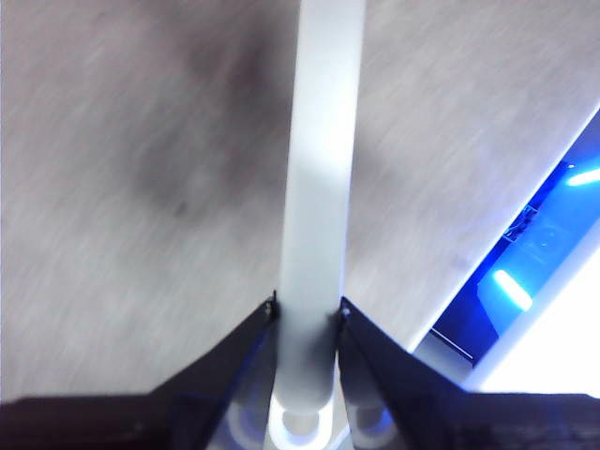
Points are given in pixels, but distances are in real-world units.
| distance between the point at (236, 228) and the point at (554, 88) | 0.18 metres |
| estimated depth of the point at (236, 228) | 0.24 metres |
| spatial distance the point at (497, 354) to the point at (41, 266) | 0.28 metres |
